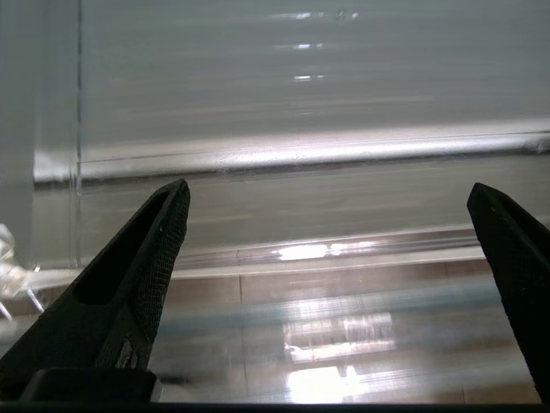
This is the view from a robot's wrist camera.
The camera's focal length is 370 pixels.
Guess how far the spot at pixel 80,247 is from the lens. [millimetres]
Looking through the camera, the spot at pixel 80,247 is about 292 mm away.
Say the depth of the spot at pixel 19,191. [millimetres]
The spot at pixel 19,191 is at a depth of 295 mm.
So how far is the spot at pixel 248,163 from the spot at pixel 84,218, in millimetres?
Straight-line distance, the spot at pixel 248,163 to the spot at pixel 84,218: 133 mm.
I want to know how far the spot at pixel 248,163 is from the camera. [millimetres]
The depth of the spot at pixel 248,163 is 300 mm.
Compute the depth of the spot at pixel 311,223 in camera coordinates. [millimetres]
The camera sees the spot at pixel 311,223 at a depth of 296 mm.
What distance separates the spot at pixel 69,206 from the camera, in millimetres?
The spot at pixel 69,206 sits 294 mm from the camera.
